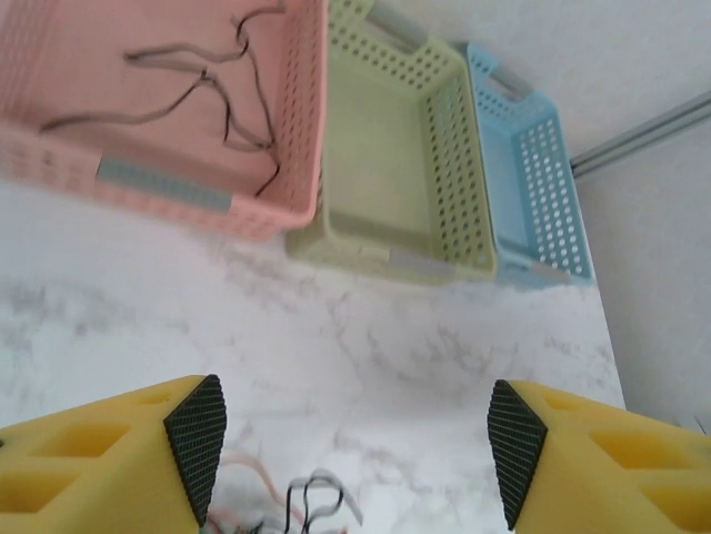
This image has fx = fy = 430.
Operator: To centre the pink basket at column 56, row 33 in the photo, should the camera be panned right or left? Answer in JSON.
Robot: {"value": "left"}
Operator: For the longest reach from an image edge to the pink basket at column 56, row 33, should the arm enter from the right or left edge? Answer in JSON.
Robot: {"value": "right"}
